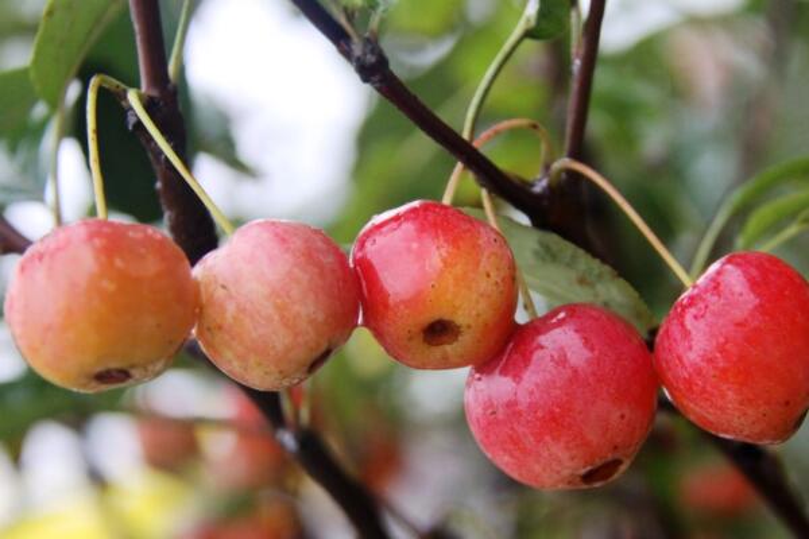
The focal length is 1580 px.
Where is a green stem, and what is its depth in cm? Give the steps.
Position in the image: (177, 161)
Edge pixels: (127, 92), (231, 233)
Size in the image = sqrt((231 - 127)^2 + (233 - 92)^2) = 175 px
Real size ≈ 2.2 cm
Depth = focal length * real size / size in the image = 1580 * 2.2 / 175 = 19.9 cm
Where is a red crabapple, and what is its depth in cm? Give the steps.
Position in the image: (565, 399)
Edge pixels: (487, 454), (643, 342)
Size in the image = sqrt((643 - 487)^2 + (454 - 342)^2) = 192 px
Real size ≈ 2.4 cm
Depth = focal length * real size / size in the image = 1580 * 2.4 / 192 = 19.8 cm
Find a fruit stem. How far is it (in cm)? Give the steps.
Position in the image: (488, 196)
Edge pixels: (499, 123), (531, 318)
Size in the image = sqrt((531 - 499)^2 + (318 - 123)^2) = 198 px
Real size ≈ 2.7 cm
Depth = focal length * real size / size in the image = 1580 * 2.7 / 198 = 21.5 cm
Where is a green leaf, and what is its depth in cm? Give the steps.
Position in the image: (571, 272)
Edge pixels: (464, 210), (655, 322)
Size in the image = sqrt((655 - 464)^2 + (322 - 210)^2) = 221 px
Real size ≈ 3.1 cm
Depth = focal length * real size / size in the image = 1580 * 3.1 / 221 = 22.2 cm
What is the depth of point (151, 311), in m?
0.182
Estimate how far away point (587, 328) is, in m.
0.202
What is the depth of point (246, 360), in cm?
18.9
